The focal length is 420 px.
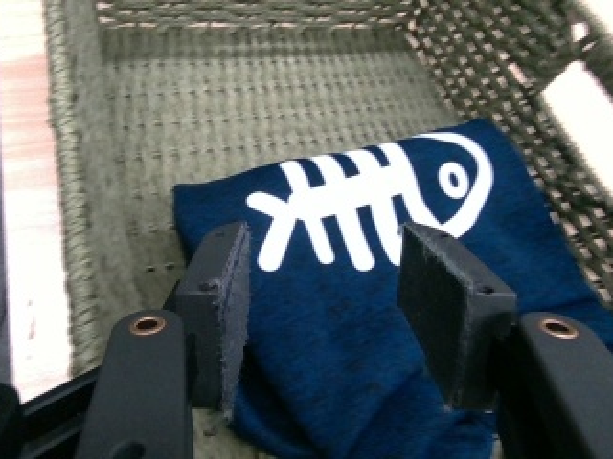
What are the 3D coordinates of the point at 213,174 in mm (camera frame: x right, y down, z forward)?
(-59, -34, 259)

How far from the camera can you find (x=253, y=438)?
17.3cm

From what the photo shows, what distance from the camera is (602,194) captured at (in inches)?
9.21

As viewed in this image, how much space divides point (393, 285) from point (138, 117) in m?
0.193

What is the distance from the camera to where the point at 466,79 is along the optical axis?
0.317m

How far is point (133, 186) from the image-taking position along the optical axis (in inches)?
9.57

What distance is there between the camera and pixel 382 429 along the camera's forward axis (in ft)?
0.540

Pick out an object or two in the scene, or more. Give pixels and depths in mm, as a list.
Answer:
- cloth (343, 335): 183 mm

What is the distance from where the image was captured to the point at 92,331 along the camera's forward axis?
95 mm

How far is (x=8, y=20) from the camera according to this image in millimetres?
288

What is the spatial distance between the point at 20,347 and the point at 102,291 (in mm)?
129

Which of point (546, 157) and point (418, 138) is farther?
point (546, 157)

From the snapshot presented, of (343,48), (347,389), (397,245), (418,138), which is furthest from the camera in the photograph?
(343,48)

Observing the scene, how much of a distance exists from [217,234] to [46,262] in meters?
0.171

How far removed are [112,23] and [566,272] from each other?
1.097 feet

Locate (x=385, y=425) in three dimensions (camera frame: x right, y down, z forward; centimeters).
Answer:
(3.1, 7.8, 16.5)

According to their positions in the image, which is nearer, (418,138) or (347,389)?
(347,389)

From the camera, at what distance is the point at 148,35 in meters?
0.302
